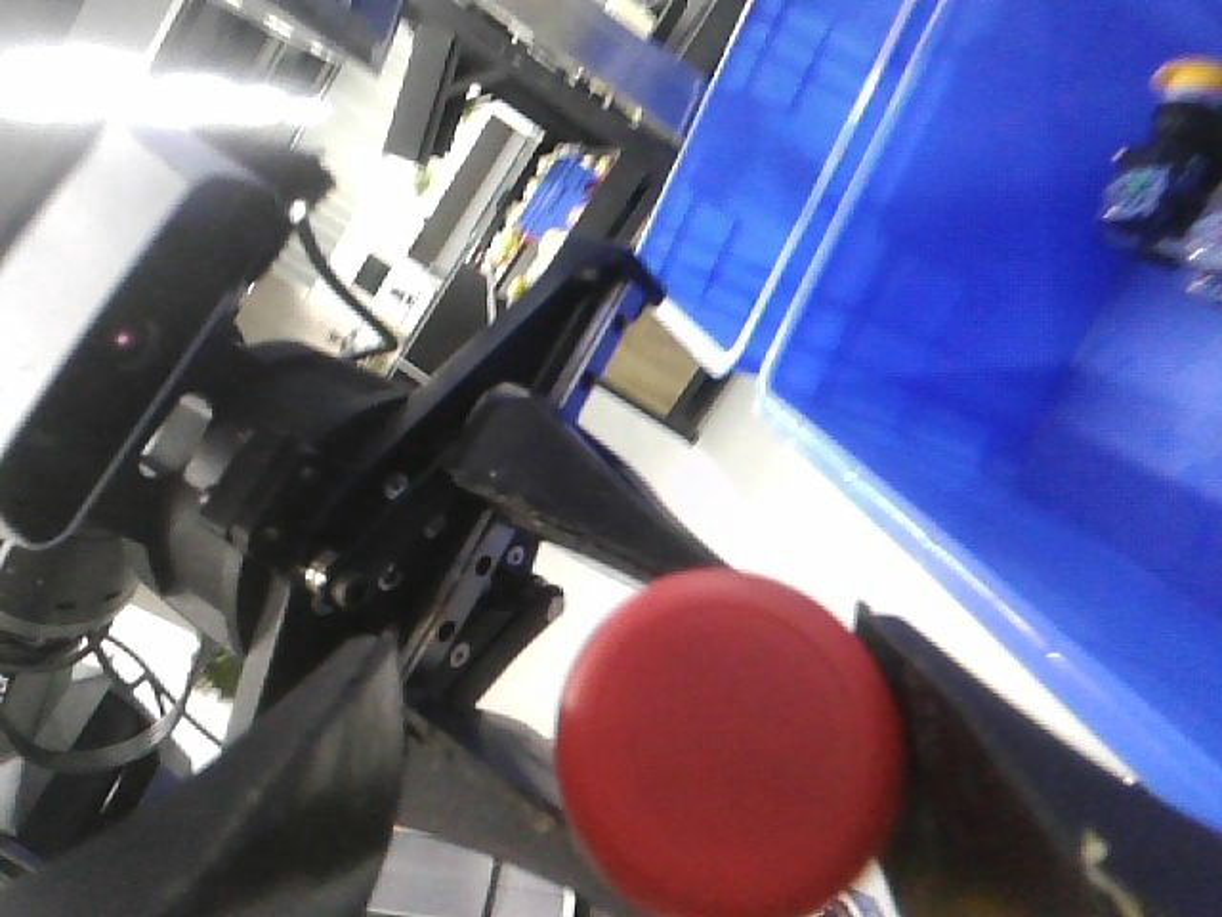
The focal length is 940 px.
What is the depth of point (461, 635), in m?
0.206
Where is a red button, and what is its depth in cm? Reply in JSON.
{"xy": [732, 746], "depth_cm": 10.0}
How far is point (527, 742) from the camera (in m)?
0.184
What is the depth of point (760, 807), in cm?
9.8
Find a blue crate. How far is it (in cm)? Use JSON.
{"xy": [999, 381], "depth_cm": 52.2}
